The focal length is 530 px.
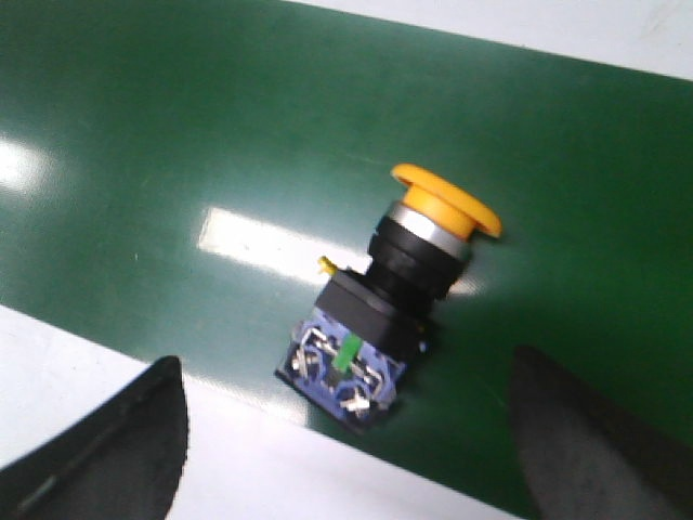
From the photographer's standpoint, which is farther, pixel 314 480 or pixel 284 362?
pixel 314 480

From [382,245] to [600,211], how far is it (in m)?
0.076

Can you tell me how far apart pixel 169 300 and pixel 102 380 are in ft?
0.136

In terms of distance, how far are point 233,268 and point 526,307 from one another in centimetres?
10.6

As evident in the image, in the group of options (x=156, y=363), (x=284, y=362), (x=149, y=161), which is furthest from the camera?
(x=149, y=161)

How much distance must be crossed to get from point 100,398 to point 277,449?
2.91 inches

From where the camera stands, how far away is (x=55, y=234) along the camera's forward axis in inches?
8.69

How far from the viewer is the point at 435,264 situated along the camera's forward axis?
158 mm

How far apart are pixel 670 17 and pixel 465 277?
11.3cm

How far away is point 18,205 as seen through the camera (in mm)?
225

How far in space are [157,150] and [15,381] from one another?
0.110m

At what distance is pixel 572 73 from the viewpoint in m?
0.185

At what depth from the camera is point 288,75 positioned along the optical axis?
0.677 ft

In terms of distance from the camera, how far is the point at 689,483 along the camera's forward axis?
0.219 ft

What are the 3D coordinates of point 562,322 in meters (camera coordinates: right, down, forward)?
(0.072, 0.025, 0.176)

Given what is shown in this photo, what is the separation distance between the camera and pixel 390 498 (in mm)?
183

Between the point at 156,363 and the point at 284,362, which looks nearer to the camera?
the point at 156,363

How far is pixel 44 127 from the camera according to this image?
0.748 ft

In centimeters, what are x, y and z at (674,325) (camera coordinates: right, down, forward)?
(10.4, 2.5, 16.9)

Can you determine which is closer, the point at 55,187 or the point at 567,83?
the point at 567,83

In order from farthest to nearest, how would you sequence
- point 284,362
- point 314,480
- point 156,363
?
point 314,480, point 284,362, point 156,363

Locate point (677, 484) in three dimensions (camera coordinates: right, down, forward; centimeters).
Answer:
(4.2, 3.0, 6.7)

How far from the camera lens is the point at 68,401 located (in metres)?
0.212
